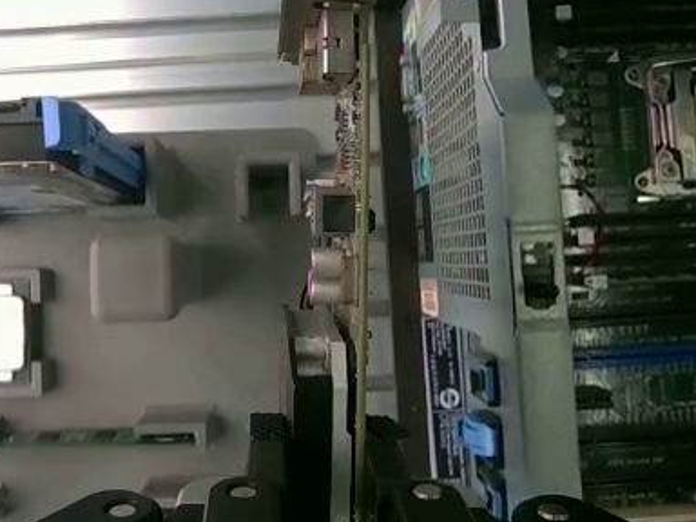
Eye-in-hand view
What's nearer the camera in this picture, the spot at [280, 77] or the spot at [254, 504]?
=> spot at [254, 504]
Tell me how far into the scene the spot at [287, 448] sits, measured from the camera. Answer in millimeters. Leave out the unit.
=> 138
Estimate the camera's range to the spot at [278, 140]. Answer in millimeters. Leave out the unit.
=> 381
